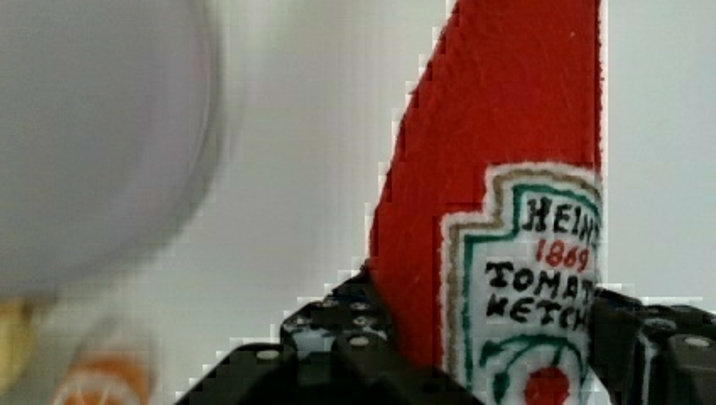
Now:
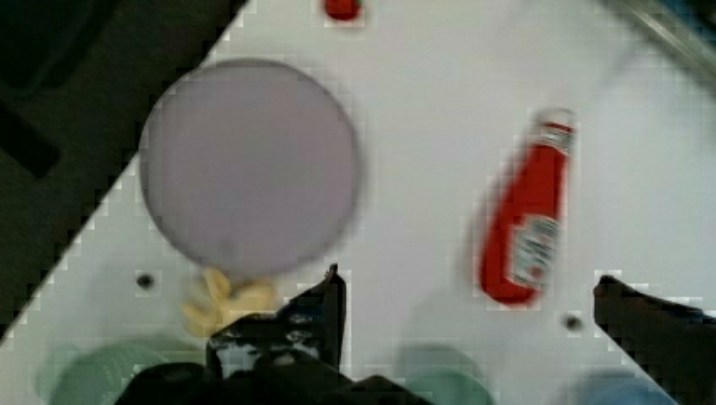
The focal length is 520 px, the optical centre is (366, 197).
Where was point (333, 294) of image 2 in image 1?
on the gripper
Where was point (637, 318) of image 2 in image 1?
on the gripper
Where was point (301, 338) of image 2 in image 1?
on the gripper
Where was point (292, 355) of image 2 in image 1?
on the gripper
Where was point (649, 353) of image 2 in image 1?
on the gripper
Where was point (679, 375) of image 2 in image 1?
on the gripper
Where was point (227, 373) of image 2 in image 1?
on the gripper
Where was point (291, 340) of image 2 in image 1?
on the gripper
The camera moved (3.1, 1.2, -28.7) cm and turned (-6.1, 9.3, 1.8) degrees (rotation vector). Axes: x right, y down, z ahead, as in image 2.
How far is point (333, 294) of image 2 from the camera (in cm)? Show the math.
In image 1: it moves with the camera, so can't triangulate
Estimated depth: about 13.9 cm
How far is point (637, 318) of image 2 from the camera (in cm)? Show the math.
In image 1: it moves with the camera, so can't triangulate
Estimated depth: about 14.7 cm
